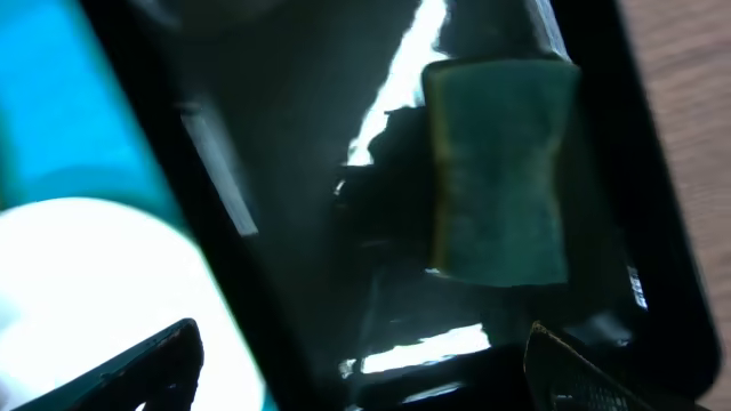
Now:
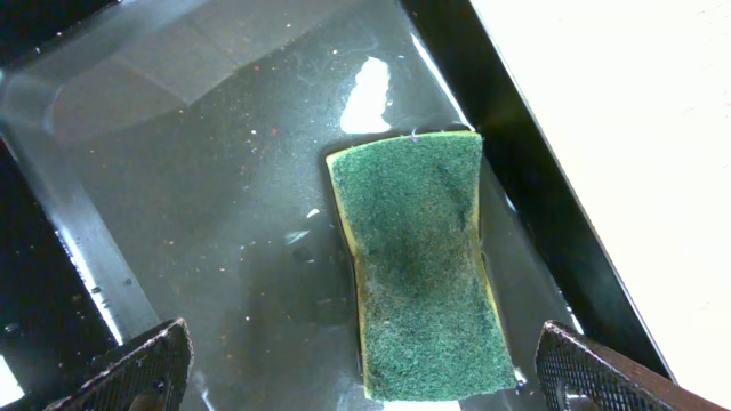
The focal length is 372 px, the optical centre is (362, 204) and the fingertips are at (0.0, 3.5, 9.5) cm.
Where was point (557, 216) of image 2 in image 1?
[631, 144]
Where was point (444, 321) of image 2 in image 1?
[513, 224]
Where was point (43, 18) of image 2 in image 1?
out of view
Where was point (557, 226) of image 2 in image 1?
[628, 154]
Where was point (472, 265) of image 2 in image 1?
[545, 182]
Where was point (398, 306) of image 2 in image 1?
[475, 208]
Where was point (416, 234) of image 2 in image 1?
[502, 150]
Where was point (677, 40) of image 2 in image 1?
out of view
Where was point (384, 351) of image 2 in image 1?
[458, 242]
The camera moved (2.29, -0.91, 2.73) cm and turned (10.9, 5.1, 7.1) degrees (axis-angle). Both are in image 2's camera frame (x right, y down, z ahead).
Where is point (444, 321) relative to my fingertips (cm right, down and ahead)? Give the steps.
Match in image 1: (513, 224)
Lens distortion: small
With the camera's turn undone = (513, 224) rotated by (-10.9, -5.1, -7.1) degrees = (484, 278)
Parallax in y = 278 - 321 = -43 px
Pixels from centre = 278 - 204 = 74 px
Depth = (focal length · move down - pixels from centre · move ahead) / parallax = (372 · (-0.91) - 74 · 2.73) / (-43) = (-338.52 - 202.02) / (-43) = -540.54 / (-43) = 12.6 cm
Right of the camera = (x - centre x) · depth / focal length = (444 - 362) · 12.6 / 372 = 2.8 cm
Down from the camera = (y - centre y) · depth / focal length = (321 - 204) · 12.6 / 372 = 4.0 cm
Offset = (right, down, depth) - fingertips = (2.8, 4.0, 12.6) - (0.0, 3.5, 9.5) = (2.8, 0.5, 3.1) cm
Between the fingers? no
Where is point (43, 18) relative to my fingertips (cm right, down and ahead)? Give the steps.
Match in image 1: out of view, so can't triangulate
Depth by eye ≈ 14.3 cm
Right of the camera = (x - centre x) · depth / focal length = (43 - 362) · 14.3 / 372 = -12.3 cm
Down from the camera = (y - centre y) · depth / focal length = (18 - 204) · 14.3 / 372 = -7.2 cm
Offset = (right, down, depth) - fingertips = (-12.3, -7.2, 14.3) - (0.0, 3.5, 9.5) = (-12.3, -10.7, 4.8) cm
Between the fingers? no
